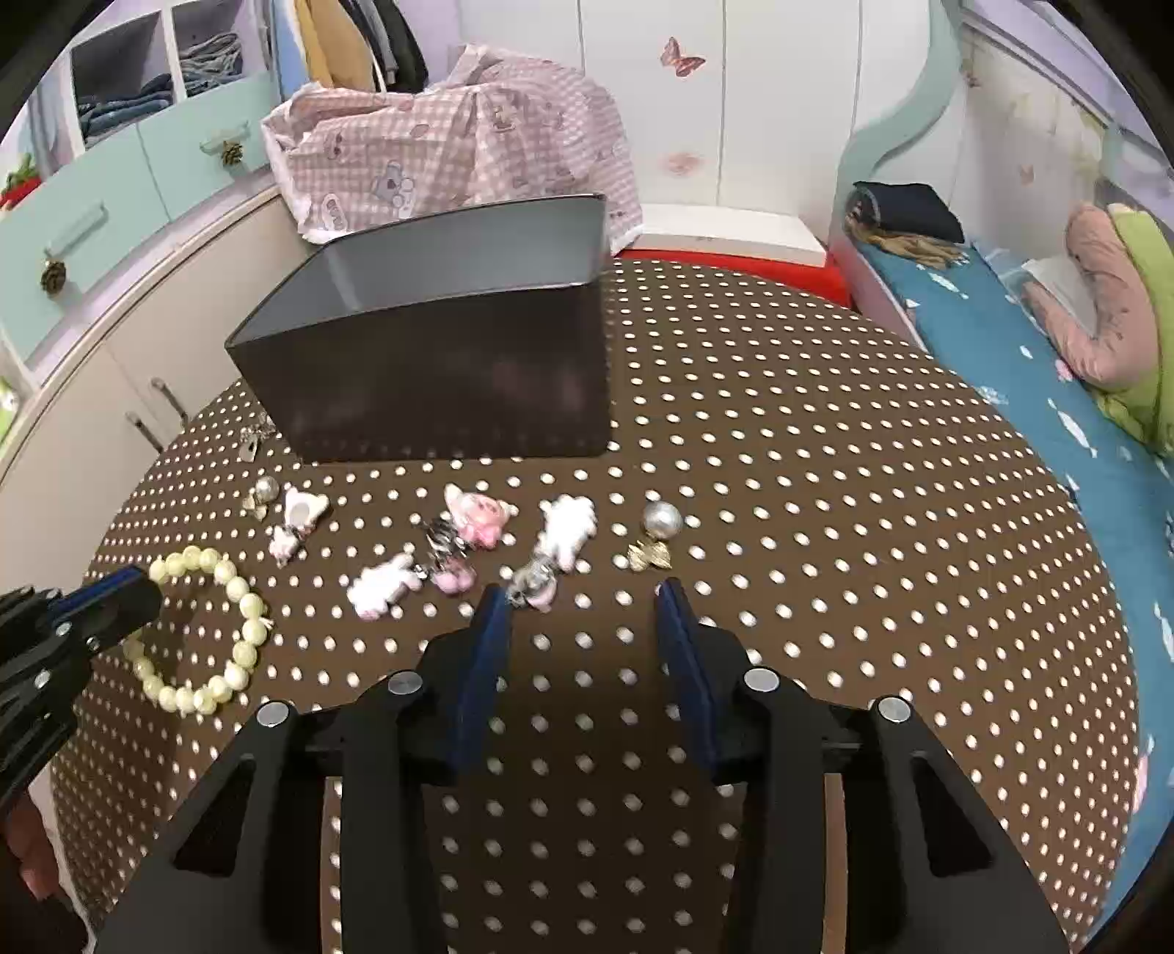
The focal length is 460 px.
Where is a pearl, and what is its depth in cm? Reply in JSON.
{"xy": [234, 674], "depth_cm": 11.5}
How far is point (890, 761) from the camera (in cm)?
4.9
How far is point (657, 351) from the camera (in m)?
0.201
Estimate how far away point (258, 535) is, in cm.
15.8
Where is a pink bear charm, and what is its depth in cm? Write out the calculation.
Location: (478, 518)
Endpoints: (449, 510), (502, 528)
Span in the image = √((502 − 449)² + (528 − 510)²) = 56 px
Actual span ≈ 1.8 cm
Distance from the camera = focal length × actual span ÷ span in the image = 460 × 1.8 ÷ 56 = 14.8 cm
